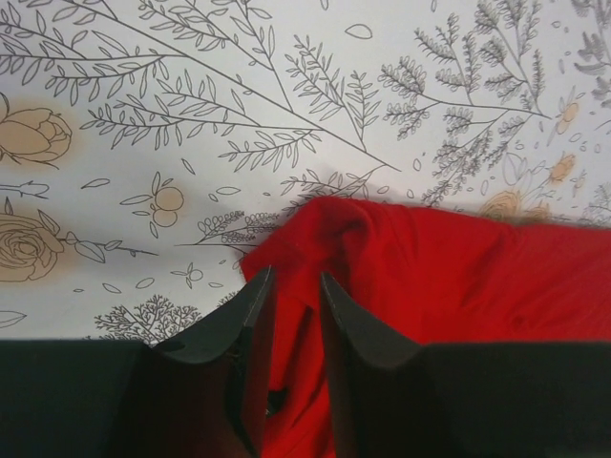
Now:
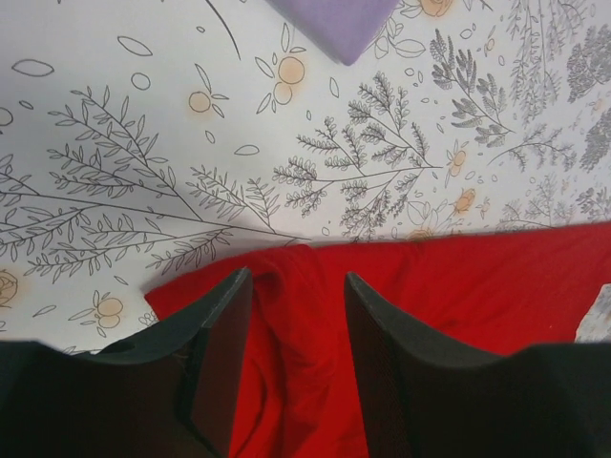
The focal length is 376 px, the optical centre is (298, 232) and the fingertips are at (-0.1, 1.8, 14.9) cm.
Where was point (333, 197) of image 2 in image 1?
[434, 124]
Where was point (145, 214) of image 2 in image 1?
[232, 84]
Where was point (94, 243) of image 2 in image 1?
[167, 107]
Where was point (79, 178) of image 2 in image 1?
[167, 11]
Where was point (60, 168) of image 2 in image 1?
out of view
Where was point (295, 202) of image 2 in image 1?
[394, 117]
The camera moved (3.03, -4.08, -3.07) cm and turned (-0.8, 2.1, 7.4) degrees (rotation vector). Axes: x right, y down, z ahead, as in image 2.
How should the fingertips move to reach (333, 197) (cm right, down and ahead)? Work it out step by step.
Same point in image 1: (434, 124)
Lens distortion: small
Corrected for the turn = (434, 124) rotated by (0.8, -2.1, -7.4) degrees = (404, 104)
Disparity in y = 104 - 197 = -93 px
Pixels from centre = 104 - 232 = -128 px
Depth = (focal length · move down - pixels from centre · move ahead) / disparity = (376 · (-4.08) - (-128) · (-3.07)) / (-93) = (-1534.08 - 392.96) / (-93) = -1927.04 / (-93) = 20.7 cm
Right of the camera = (x - centre x) · depth / focal length = (333 - 298) · 20.7 / 376 = 1.9 cm
Down from the camera = (y - centre y) · depth / focal length = (197 - 232) · 20.7 / 376 = -1.9 cm
Offset = (right, down, depth) - fingertips = (1.9, -1.9, 20.7) - (-0.1, 1.8, 14.9) = (2.0, -3.7, 5.8) cm
If I closed now, would that point be between the fingertips? no
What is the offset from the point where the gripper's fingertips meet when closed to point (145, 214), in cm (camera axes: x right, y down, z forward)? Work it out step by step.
Same point in image 1: (232, 84)
Lens distortion: small
Corrected for the turn = (232, 84) rotated by (0.8, -2.1, -7.4) degrees = (198, 87)
Disparity in y = 87 - 214 = -127 px
Pixels from centre = 87 - 232 = -145 px
Depth = (focal length · move down - pixels from centre · move ahead) / disparity = (376 · (-4.08) - (-145) · (-3.07)) / (-127) = (-1534.08 - 445.15) / (-127) = -1979.23 / (-127) = 15.6 cm
Right of the camera = (x - centre x) · depth / focal length = (145 - 298) · 15.6 / 376 = -6.3 cm
Down from the camera = (y - centre y) · depth / focal length = (214 - 232) · 15.6 / 376 = -0.7 cm
Offset = (right, down, depth) - fingertips = (-6.3, -0.7, 15.6) - (-0.1, 1.8, 14.9) = (-6.2, -2.5, 0.7) cm
If I closed now, would that point be between the fingertips? no
